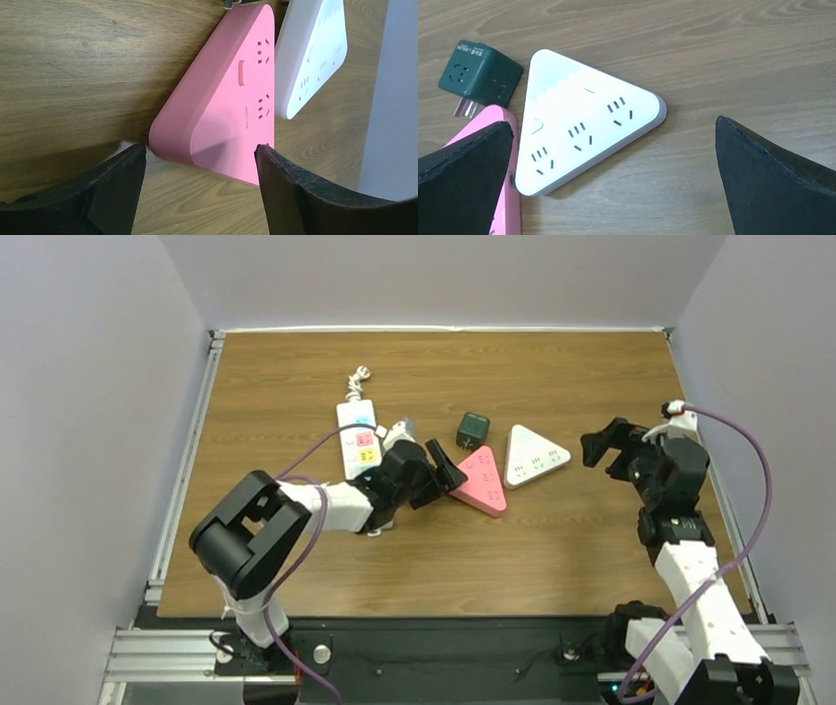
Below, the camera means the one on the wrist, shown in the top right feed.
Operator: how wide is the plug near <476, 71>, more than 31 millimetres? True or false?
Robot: True
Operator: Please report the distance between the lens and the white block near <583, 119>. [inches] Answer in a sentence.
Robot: From the viewpoint of this photo, the white block near <583, 119> is 12.2 inches away.
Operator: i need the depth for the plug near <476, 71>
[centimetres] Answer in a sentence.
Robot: The plug near <476, 71> sits 35.0 centimetres from the camera.
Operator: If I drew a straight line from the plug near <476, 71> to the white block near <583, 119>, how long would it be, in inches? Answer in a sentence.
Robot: Measured in 3D, the distance from the plug near <476, 71> to the white block near <583, 119> is 5.0 inches.
